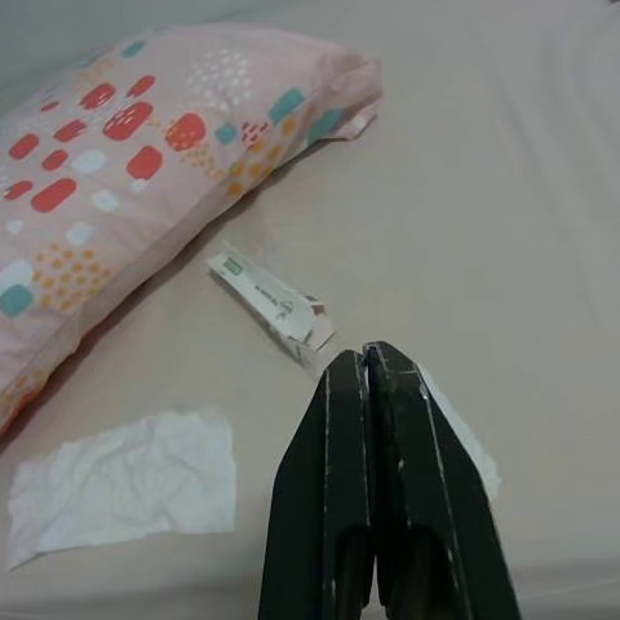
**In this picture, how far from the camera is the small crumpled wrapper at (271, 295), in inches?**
16.9in

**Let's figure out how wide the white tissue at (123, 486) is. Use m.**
0.091m

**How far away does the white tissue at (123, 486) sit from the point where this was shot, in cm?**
40.2cm

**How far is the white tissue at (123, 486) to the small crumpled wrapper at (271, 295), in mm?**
185mm

